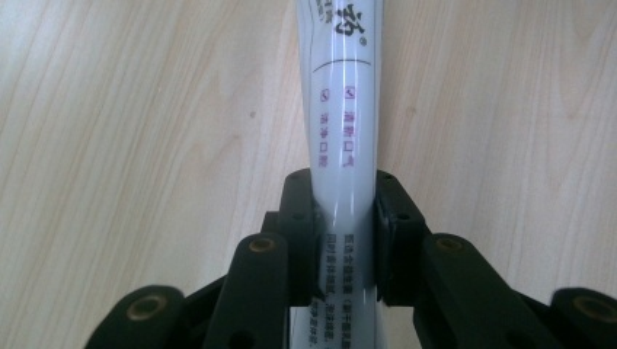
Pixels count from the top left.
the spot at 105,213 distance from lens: 17.2 cm
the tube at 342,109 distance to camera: 9.0 cm
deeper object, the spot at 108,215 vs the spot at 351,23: the spot at 108,215
